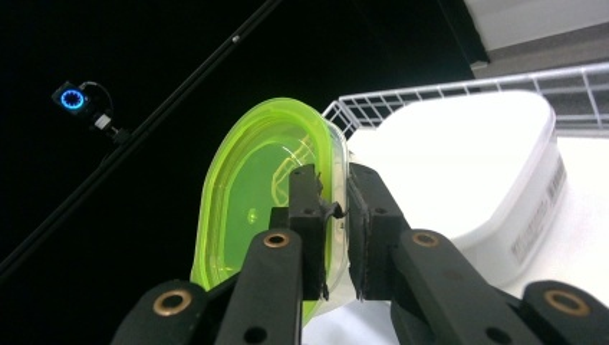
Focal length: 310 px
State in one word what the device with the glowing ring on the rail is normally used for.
Filming
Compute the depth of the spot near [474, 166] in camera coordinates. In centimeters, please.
17.4
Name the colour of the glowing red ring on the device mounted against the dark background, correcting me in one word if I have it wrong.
Blue
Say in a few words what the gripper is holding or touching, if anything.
A translucent container with a lime-green rim
